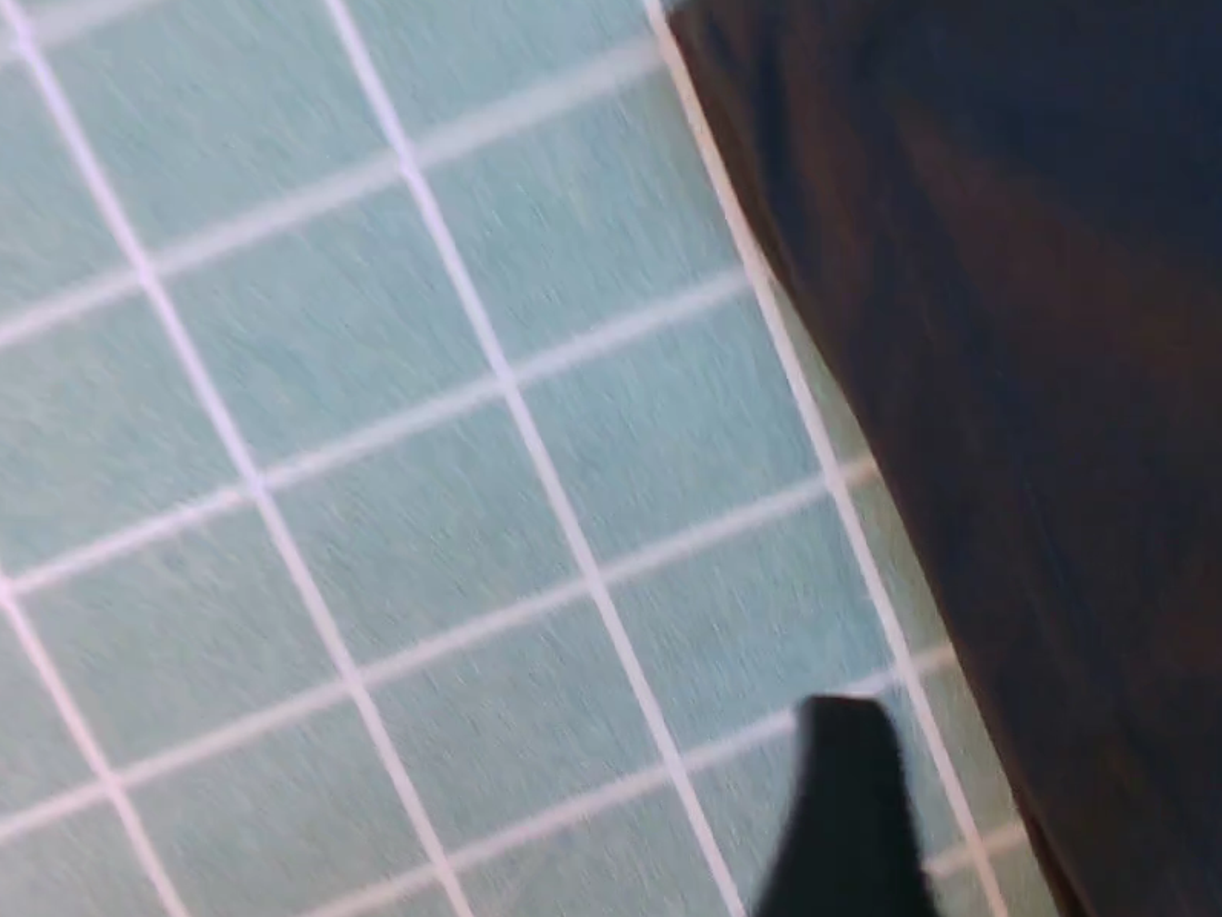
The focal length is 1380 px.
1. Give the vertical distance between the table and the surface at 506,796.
0 mm
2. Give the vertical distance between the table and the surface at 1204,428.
16 mm
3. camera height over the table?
238 mm
